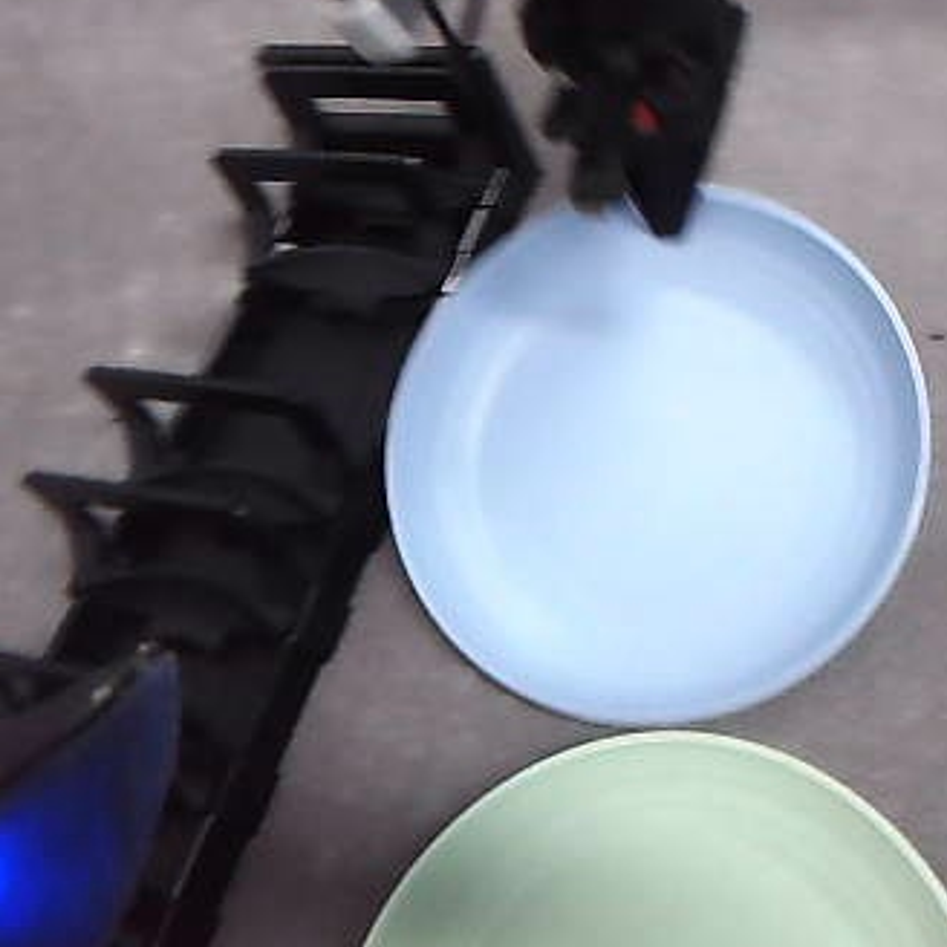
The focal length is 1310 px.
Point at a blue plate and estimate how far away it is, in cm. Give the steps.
Position in the image: (659, 446)
Opposite edges: (392, 501), (929, 420)
Size in the image = √((929 - 392)² + (501 - 420)²) = 543 px
Actual size ≈ 20.9 cm
Depth = focal length · actual size / size in the image = 1310 · 20.9 / 543 = 50.4 cm
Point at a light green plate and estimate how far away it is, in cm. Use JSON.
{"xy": [671, 922], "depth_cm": 41.8}
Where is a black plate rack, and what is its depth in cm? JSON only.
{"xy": [215, 555], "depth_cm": 52.3}
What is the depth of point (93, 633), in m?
0.527
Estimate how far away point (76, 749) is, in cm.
10.9
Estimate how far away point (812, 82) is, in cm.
60.3
